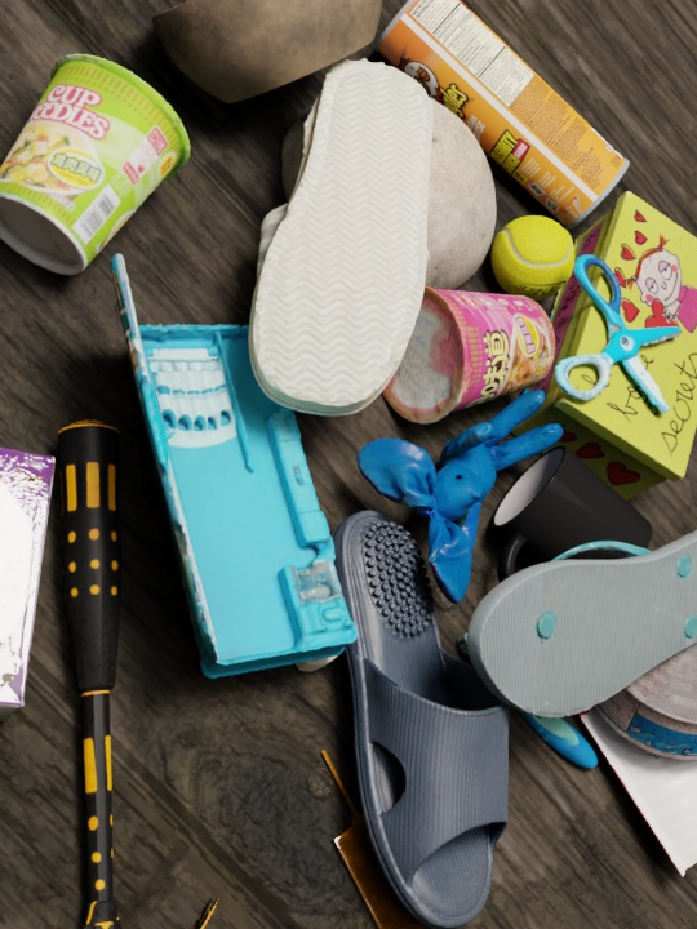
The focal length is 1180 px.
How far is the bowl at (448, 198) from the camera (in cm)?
88.6
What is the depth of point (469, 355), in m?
0.807
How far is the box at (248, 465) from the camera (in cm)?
70.2
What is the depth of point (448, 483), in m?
0.772
